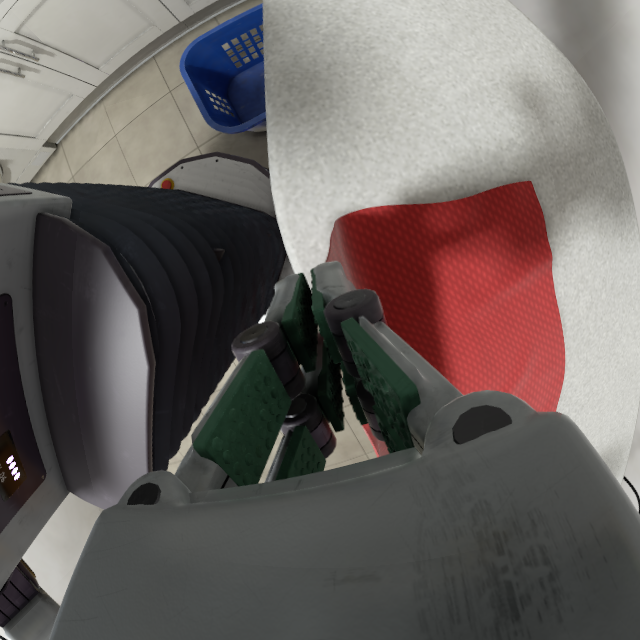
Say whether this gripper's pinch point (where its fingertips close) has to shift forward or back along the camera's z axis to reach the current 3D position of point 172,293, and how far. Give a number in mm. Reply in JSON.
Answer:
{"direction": "forward", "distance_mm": 99}

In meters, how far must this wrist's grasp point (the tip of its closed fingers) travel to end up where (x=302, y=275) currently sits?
0.028

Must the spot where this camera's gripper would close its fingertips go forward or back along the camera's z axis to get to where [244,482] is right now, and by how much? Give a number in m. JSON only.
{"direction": "back", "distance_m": 0.067}

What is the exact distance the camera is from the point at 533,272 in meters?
0.237

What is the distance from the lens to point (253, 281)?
0.522 metres

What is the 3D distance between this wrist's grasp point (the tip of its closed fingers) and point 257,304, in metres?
0.542

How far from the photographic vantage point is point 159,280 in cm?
21.9

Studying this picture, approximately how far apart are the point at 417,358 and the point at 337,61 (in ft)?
0.823

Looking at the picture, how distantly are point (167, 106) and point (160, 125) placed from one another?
0.083 meters

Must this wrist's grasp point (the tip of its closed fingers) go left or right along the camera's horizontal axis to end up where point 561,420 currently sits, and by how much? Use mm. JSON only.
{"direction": "right", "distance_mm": 26}

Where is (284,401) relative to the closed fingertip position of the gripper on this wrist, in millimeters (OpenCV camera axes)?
(-13, 16, -42)

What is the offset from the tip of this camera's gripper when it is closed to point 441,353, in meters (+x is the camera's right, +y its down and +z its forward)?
(0.106, 0.023, 0.139)

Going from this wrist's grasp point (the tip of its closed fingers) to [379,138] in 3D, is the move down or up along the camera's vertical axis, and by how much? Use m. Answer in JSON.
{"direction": "up", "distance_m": 0.147}

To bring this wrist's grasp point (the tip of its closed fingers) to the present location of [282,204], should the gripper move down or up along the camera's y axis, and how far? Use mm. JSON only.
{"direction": "up", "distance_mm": 97}

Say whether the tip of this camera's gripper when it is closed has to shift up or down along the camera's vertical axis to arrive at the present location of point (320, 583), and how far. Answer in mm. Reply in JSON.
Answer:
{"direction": "down", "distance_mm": 19}

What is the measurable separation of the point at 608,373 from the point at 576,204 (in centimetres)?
21.5

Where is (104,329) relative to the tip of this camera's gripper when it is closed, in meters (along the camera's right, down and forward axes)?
(-0.151, 0.000, 0.052)

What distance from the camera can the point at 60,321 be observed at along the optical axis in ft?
0.595

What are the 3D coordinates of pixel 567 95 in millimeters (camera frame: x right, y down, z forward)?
(237, -215, 180)

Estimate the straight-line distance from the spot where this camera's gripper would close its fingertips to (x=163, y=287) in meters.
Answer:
0.158
